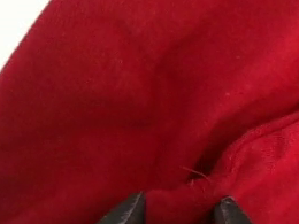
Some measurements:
(1) From where this photo was taken, how far away is the spot at pixel (22, 124)?
Solution: ~15.1cm
(2) From the camera, how far is the shirt at (224, 44)?
Solution: ~17.5cm
(3) Is the spot at pixel (185, 112) nearer than 40cm to the camera or not? Return a boolean.
Solution: True
(4) Give me the depth of the spot at pixel (68, 40).
Solution: ~15.5cm
(5) What distance separates the spot at pixel (197, 128) from the camera?
Solution: ~16.7cm
(6) Quick check: how far is the spot at pixel (115, 40) from the shirt at (224, 44)?
Solution: ~4.3cm
(7) please estimate depth for the spot at pixel (142, 137)
Solution: ~16.8cm
(8) The spot at pixel (213, 48) — depth?
Solution: ~17.4cm
